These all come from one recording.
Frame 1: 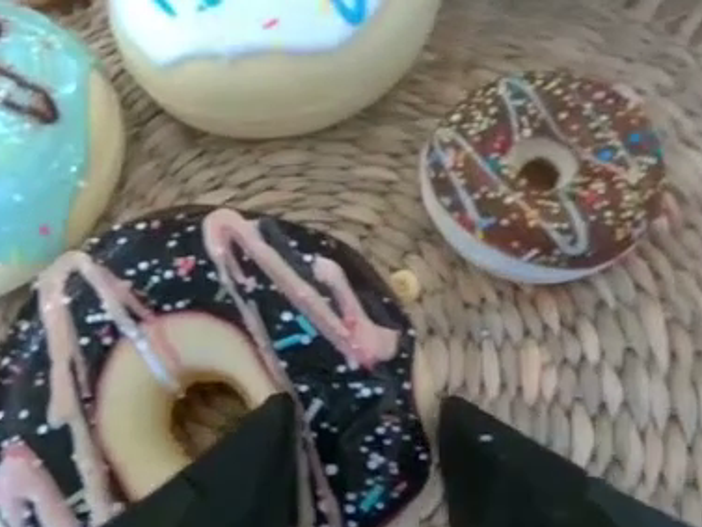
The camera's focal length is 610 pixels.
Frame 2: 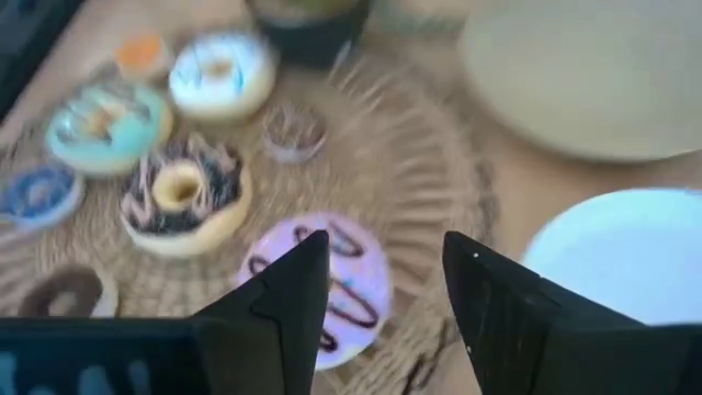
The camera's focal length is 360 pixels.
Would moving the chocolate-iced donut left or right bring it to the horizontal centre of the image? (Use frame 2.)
right
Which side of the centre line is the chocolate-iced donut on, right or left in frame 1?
right
